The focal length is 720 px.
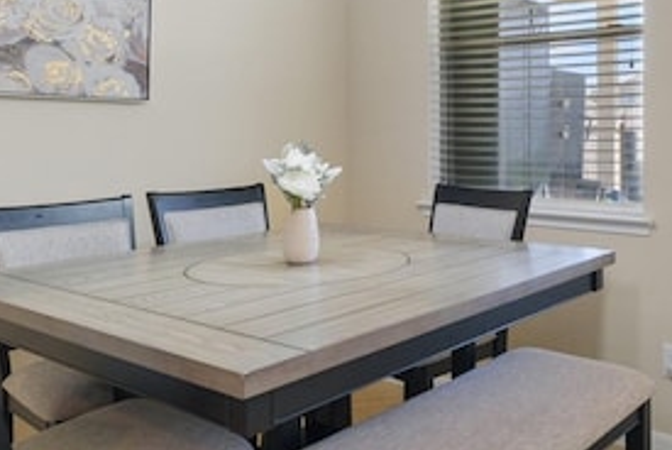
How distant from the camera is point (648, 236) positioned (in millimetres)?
2561

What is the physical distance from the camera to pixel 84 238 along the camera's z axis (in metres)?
2.46

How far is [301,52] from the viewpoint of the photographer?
138 inches

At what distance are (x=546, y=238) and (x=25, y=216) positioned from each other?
1.83 meters

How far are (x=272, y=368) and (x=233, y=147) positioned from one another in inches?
86.2

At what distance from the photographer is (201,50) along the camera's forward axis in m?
3.15

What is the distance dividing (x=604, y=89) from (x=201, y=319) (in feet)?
6.25

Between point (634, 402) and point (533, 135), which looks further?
point (533, 135)

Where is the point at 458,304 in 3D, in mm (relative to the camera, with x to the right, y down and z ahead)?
(266, 166, 1545)

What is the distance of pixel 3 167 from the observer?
271 centimetres

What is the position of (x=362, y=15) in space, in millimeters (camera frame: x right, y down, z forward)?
(139, -1056, 3579)

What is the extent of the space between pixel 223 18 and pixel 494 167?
1.36 meters

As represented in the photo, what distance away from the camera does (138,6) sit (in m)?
2.91

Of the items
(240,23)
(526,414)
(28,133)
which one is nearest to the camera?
(526,414)

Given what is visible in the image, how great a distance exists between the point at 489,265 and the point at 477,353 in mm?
618

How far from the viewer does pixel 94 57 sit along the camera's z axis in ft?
9.26

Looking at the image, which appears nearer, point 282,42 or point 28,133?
point 28,133

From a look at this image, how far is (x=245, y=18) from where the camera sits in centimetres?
327

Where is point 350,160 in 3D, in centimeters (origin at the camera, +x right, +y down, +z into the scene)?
(9, -34, 374)

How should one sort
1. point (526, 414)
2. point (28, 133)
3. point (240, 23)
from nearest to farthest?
point (526, 414) < point (28, 133) < point (240, 23)

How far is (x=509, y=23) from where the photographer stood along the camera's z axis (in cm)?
303

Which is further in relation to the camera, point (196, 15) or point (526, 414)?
point (196, 15)

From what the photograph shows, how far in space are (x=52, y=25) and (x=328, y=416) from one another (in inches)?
66.3
